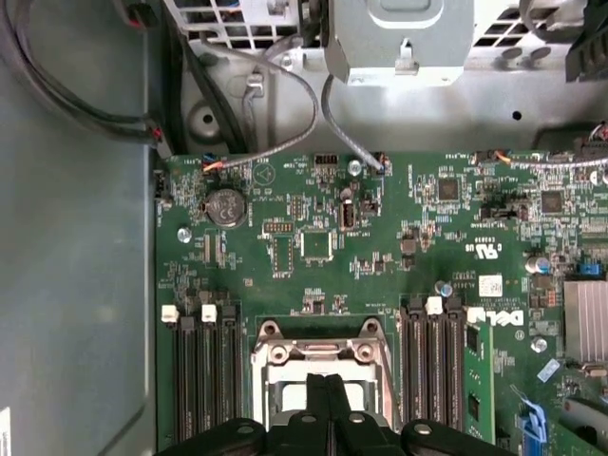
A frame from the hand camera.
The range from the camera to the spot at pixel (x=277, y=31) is 197 mm.
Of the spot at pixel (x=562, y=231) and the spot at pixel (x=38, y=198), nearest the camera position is the spot at pixel (x=38, y=198).
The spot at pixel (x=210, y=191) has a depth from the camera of 208 mm.
